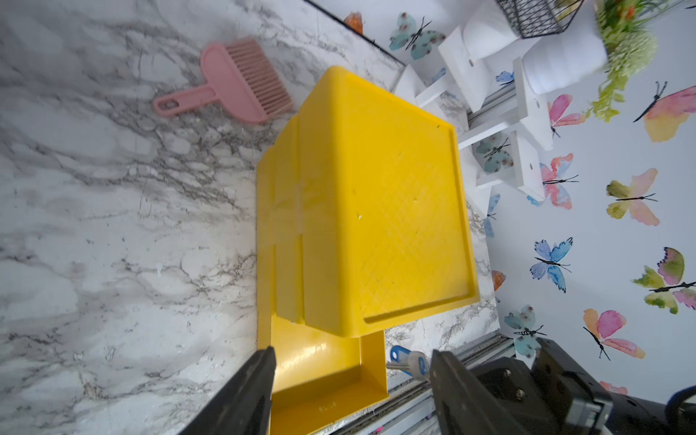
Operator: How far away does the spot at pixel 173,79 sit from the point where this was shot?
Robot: 32.5 centimetres
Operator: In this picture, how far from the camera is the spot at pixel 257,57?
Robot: 39.9 centimetres
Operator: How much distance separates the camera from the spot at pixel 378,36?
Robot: 60.9 centimetres
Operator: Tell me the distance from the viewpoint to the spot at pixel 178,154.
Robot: 31.4 centimetres
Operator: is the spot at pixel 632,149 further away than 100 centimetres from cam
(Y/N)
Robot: N
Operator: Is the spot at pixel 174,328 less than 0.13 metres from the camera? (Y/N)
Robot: N
